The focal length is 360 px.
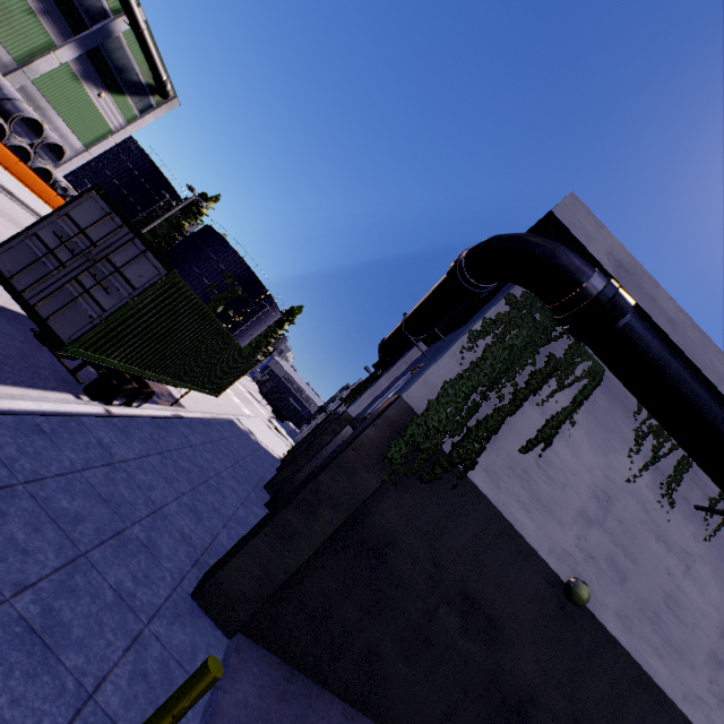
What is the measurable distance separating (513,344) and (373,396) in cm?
1021

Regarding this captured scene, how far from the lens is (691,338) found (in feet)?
25.0

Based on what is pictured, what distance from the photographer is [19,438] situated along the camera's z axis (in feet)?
17.8

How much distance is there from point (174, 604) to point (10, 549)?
8.06 ft

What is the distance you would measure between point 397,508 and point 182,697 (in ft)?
15.0

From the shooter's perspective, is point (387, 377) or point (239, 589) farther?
point (387, 377)

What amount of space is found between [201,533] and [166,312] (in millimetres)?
4896

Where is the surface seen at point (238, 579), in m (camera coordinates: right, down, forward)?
(-2.09, 3.68, 6.11)

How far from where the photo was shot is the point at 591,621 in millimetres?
7371

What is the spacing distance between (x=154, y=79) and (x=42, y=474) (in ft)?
131

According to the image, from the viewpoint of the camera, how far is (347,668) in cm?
659

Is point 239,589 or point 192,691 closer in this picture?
point 192,691

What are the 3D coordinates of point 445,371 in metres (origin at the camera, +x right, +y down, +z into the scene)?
(1.66, 0.19, 7.24)

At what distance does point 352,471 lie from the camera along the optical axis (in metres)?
6.67

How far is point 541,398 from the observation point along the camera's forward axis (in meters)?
8.00

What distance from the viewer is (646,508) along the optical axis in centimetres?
795

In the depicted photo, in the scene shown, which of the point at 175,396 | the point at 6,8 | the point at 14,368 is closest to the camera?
the point at 14,368

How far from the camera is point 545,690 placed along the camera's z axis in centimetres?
703

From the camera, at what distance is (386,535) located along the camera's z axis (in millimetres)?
7055

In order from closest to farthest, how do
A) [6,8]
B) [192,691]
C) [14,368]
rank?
[192,691]
[14,368]
[6,8]

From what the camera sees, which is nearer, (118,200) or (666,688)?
(666,688)

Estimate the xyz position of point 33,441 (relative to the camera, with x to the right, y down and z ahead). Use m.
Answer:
(-5.11, 1.24, 5.62)

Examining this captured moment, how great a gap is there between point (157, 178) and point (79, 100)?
2689 cm
